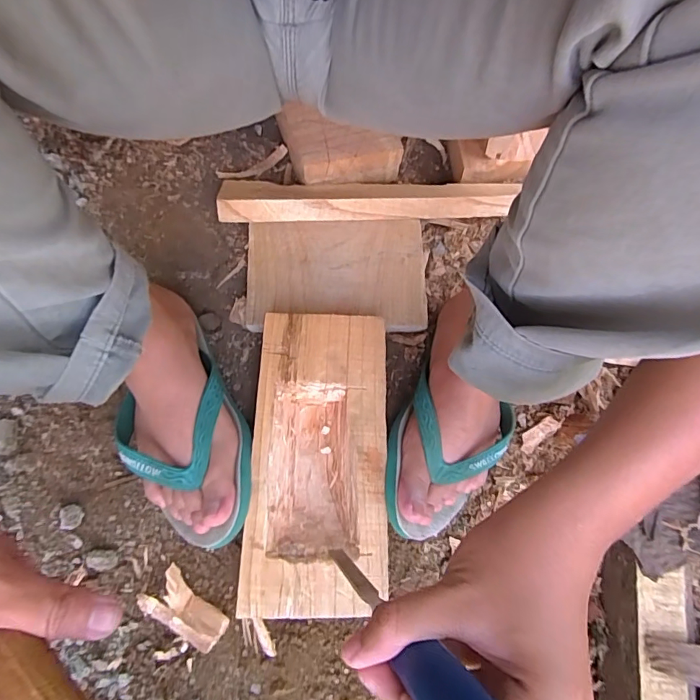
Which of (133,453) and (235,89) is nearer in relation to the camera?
(235,89)

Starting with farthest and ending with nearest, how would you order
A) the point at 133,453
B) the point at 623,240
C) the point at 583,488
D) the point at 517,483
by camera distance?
the point at 517,483, the point at 133,453, the point at 583,488, the point at 623,240

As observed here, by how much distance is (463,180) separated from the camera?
1.838 feet

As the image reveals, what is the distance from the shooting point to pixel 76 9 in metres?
0.188

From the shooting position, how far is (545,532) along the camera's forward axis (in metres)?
0.217

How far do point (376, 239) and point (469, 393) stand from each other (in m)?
0.206

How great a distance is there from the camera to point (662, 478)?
0.711 ft

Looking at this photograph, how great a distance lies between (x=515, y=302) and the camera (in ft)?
1.029

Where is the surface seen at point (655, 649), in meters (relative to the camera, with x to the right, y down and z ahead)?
(0.238, 0.233, 0.358)

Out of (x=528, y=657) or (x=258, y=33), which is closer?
(x=528, y=657)

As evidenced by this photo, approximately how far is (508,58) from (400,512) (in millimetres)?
321

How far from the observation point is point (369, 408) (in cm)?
42.6

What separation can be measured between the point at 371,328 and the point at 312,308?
72 millimetres

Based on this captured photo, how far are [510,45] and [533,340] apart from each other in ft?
0.509

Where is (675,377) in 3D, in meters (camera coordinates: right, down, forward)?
(0.162, 0.014, 0.230)

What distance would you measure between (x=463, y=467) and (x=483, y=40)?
0.322 meters

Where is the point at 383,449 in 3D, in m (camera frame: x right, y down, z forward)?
(0.030, 0.089, 0.413)

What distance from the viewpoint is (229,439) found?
0.389 m

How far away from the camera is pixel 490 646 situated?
200 mm

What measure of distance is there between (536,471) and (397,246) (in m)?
0.278

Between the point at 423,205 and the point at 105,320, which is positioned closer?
the point at 105,320

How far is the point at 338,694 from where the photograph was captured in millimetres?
394

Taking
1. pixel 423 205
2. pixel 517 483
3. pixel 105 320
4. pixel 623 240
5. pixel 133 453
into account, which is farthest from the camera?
pixel 423 205
